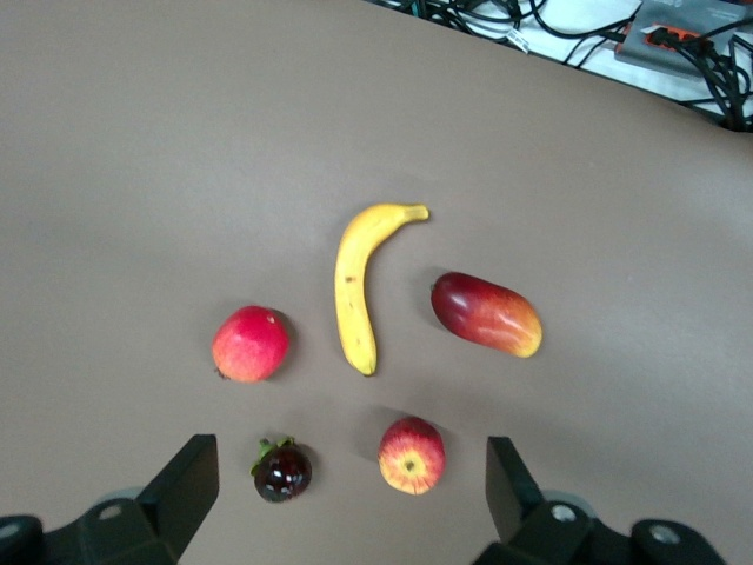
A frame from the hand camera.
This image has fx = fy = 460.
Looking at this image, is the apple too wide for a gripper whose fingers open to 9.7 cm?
no

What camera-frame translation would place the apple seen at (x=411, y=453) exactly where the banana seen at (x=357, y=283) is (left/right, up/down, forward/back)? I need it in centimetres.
5 cm to the left, 17 cm up, 3 cm forward

